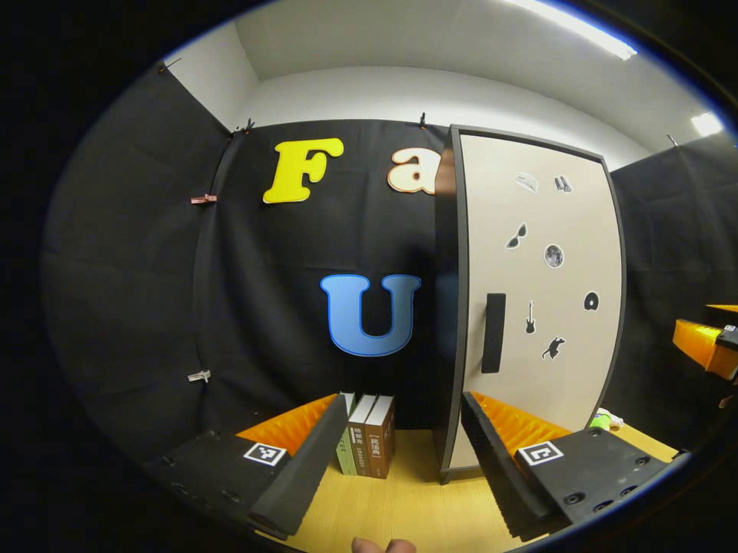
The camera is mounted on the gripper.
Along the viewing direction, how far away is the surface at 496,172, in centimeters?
35.4 centimeters

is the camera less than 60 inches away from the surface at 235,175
yep

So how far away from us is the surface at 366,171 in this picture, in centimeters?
83.6 centimeters

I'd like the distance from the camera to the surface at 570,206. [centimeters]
32.0 centimeters

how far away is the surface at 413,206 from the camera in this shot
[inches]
32.3 inches

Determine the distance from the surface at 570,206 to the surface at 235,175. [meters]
1.051 meters

